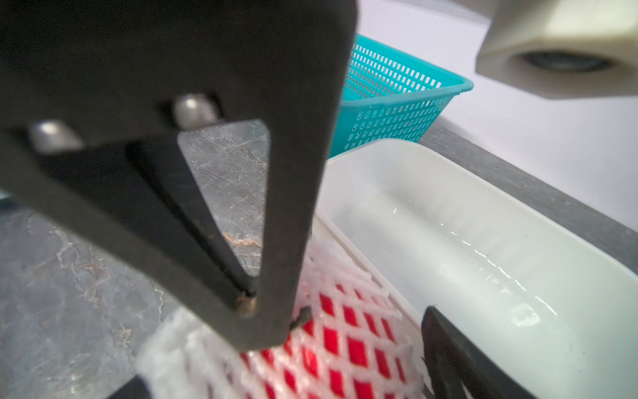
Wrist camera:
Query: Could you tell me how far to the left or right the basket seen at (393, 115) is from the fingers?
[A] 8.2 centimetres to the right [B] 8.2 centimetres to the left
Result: [A]
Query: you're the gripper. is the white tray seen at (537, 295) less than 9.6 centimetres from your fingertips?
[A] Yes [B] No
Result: [B]
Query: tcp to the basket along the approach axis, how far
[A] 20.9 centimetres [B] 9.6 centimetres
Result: [A]
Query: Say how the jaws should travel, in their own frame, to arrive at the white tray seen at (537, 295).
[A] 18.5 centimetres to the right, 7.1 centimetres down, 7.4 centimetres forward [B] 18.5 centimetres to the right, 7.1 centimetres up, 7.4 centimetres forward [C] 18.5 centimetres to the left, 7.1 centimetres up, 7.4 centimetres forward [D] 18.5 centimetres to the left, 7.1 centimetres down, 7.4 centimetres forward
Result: [A]
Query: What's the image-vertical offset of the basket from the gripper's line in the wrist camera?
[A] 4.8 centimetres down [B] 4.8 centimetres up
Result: [B]
